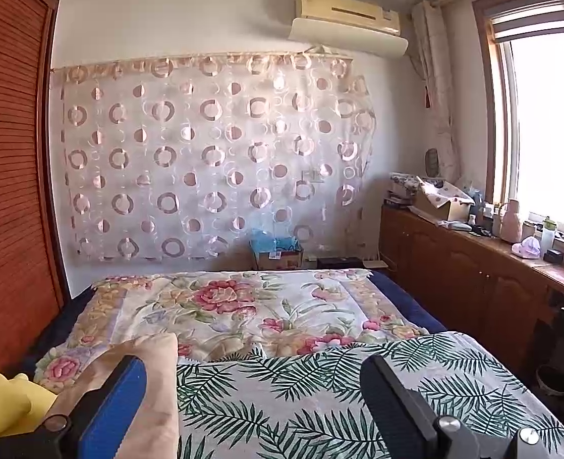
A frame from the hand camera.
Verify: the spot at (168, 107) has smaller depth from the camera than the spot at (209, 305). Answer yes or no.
No.
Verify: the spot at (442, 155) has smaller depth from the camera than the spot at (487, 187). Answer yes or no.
No.
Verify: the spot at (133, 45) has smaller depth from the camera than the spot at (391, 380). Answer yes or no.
No.
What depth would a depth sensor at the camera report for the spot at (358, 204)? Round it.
Roughly 2.2 m.
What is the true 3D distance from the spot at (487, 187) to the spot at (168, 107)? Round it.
Roughly 2.1 m.
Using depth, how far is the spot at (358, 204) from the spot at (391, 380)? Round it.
Roughly 2.2 m.
